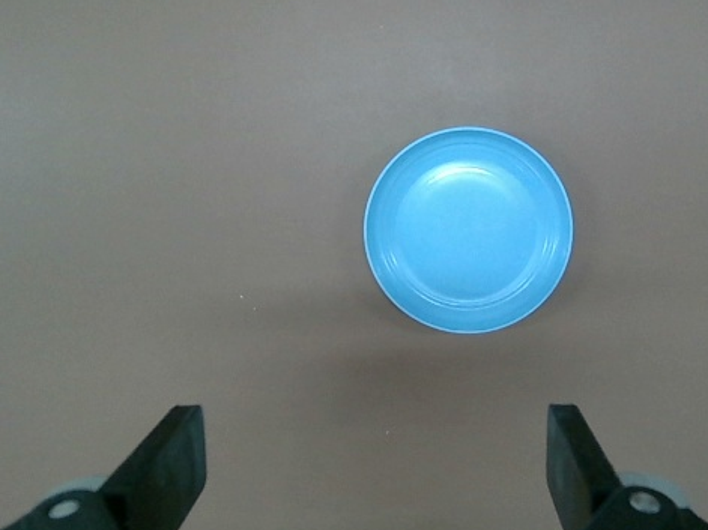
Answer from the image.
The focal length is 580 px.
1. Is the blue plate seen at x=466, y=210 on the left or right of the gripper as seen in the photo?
Right, as far as I can tell.
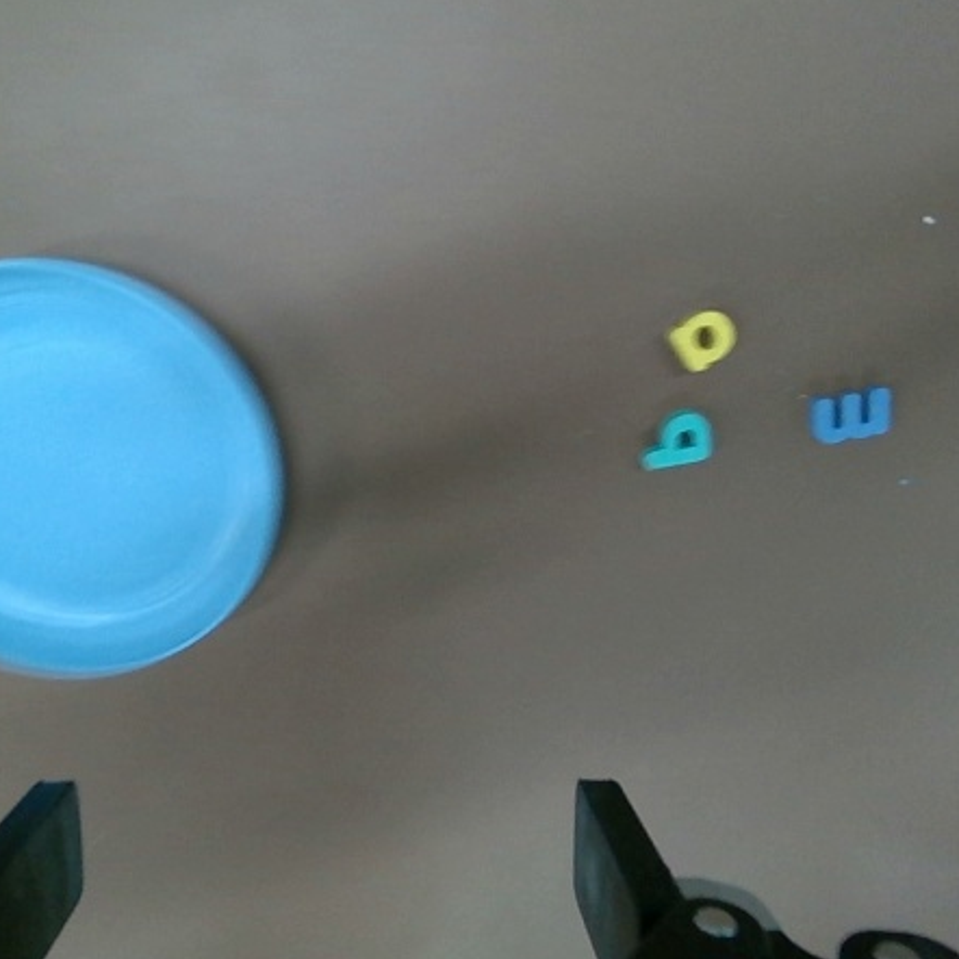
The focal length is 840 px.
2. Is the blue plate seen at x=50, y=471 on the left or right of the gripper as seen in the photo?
Left, as far as I can tell.
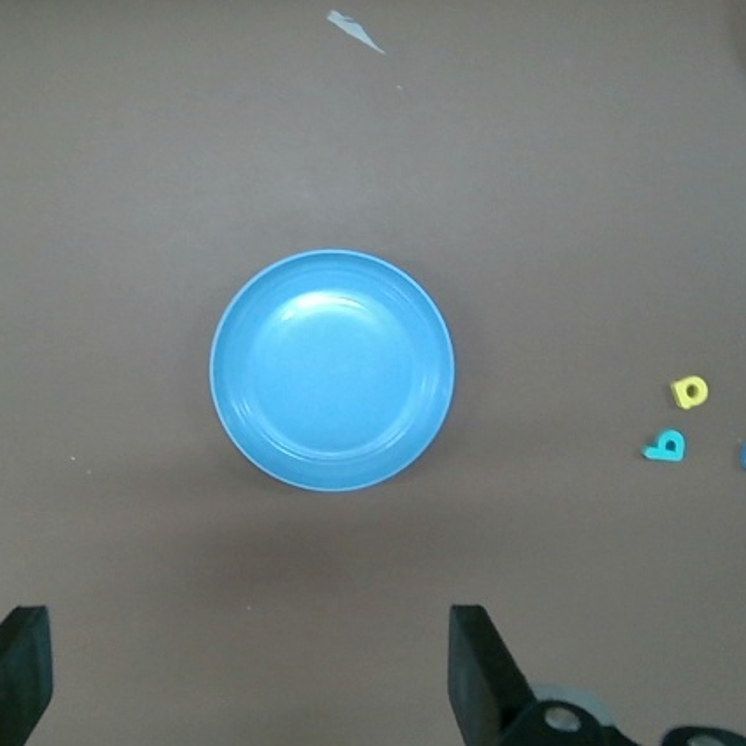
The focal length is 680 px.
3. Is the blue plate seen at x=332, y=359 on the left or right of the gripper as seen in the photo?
Right, as far as I can tell.
